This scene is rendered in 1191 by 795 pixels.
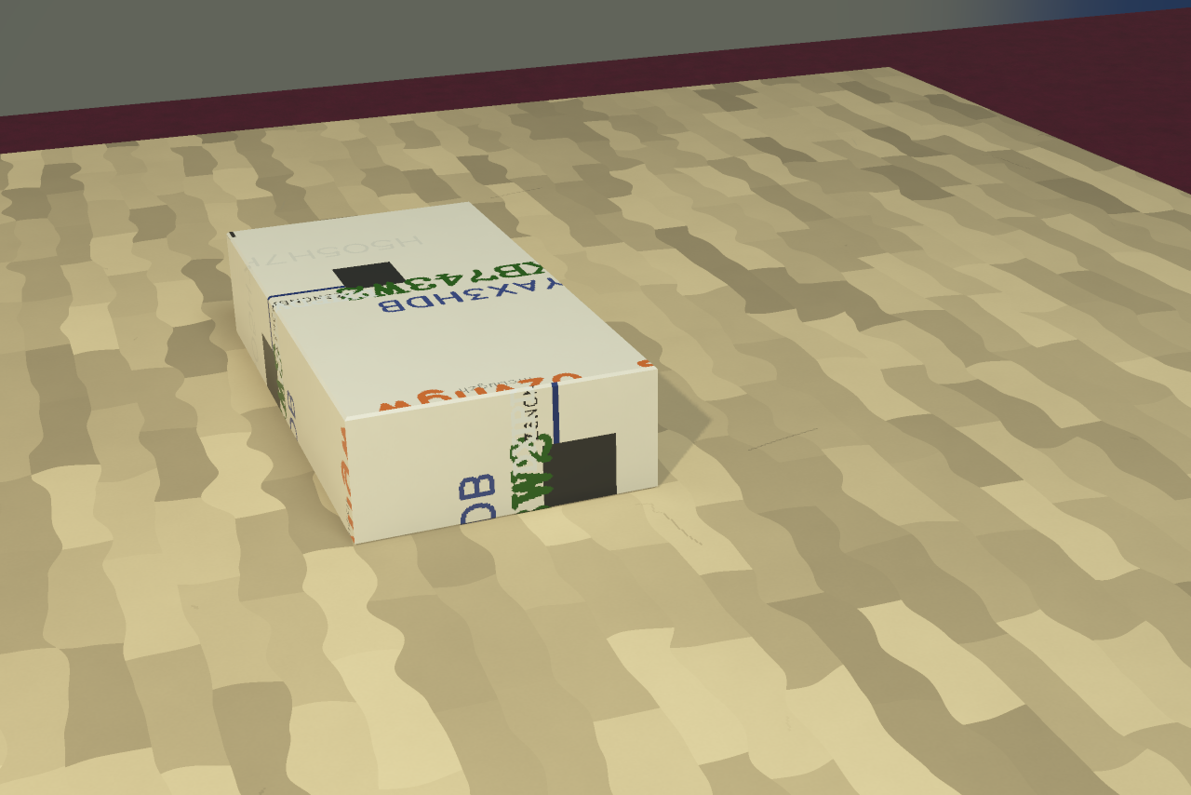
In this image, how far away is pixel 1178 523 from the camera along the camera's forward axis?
0.46 m

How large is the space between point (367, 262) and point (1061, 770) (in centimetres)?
28.7

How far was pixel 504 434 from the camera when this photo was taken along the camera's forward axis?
0.46 meters

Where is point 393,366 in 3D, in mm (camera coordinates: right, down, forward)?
(-56, -9, 469)

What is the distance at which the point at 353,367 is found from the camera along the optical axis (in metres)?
0.47

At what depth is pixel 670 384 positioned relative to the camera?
1.804 feet

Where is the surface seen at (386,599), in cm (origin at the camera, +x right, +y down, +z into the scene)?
(-5.2, 5.1, 42.7)

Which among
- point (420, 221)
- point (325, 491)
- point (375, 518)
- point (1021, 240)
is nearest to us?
point (375, 518)

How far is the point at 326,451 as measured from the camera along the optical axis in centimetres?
47.0

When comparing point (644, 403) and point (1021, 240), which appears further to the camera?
point (1021, 240)

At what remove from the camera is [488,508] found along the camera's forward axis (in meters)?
0.46

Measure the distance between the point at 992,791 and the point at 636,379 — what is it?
0.16m

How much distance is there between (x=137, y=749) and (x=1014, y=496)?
0.24 meters

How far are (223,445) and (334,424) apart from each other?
0.07 metres

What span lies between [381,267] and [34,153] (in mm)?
353

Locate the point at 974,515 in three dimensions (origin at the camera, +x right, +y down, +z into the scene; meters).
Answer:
(0.103, 0.032, 0.464)

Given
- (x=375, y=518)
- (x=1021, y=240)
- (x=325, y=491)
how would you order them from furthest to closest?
1. (x=1021, y=240)
2. (x=325, y=491)
3. (x=375, y=518)

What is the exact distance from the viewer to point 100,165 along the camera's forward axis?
802 mm

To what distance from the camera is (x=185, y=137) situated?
0.85 meters

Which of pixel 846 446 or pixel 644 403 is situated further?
pixel 846 446

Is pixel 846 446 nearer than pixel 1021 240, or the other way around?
pixel 846 446

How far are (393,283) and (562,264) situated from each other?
139 mm

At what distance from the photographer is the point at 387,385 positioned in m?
0.46
